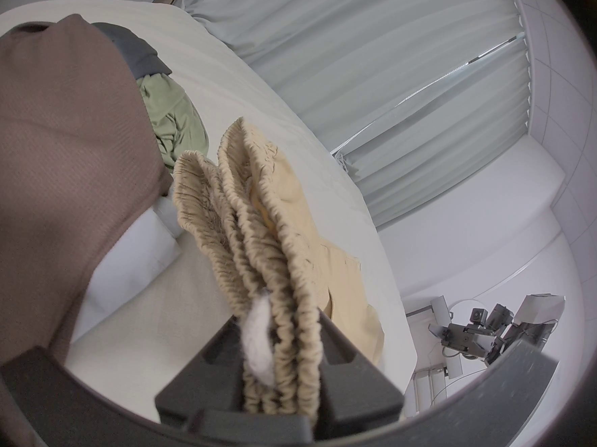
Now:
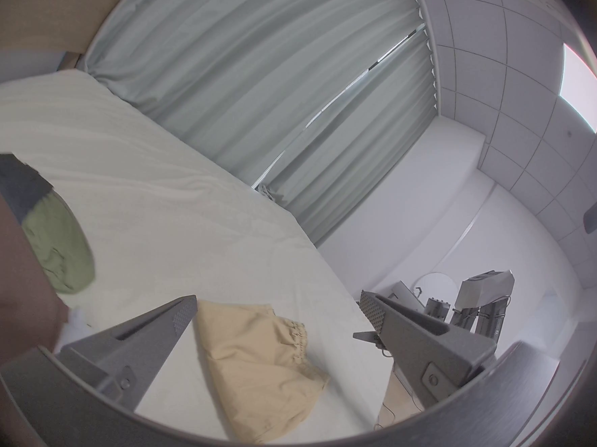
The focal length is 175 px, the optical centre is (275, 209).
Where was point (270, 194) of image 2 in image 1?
[345, 165]
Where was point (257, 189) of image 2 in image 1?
[334, 156]
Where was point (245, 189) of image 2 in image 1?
[325, 152]
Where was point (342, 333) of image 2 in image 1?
[392, 315]
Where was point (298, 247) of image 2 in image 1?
[365, 222]
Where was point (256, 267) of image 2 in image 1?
[339, 222]
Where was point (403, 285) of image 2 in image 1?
[444, 301]
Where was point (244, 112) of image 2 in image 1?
[341, 74]
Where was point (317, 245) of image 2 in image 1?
[377, 229]
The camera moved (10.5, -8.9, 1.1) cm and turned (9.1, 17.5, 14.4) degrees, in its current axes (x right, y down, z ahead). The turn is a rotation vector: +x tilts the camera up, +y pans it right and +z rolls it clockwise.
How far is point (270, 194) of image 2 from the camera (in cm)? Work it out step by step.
Same point in image 1: (345, 165)
Lens distortion: small
With the camera's turn undone = (345, 165) rotated by (-9.1, -17.5, -14.4) degrees = (279, 187)
Parallax in x = 279 − 270 = 9 px, too small to triangulate
Depth ≈ 152.9 cm
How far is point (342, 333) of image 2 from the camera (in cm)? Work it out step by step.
Same point in image 1: (392, 315)
Lens distortion: too large to triangulate
Depth ≈ 55.7 cm
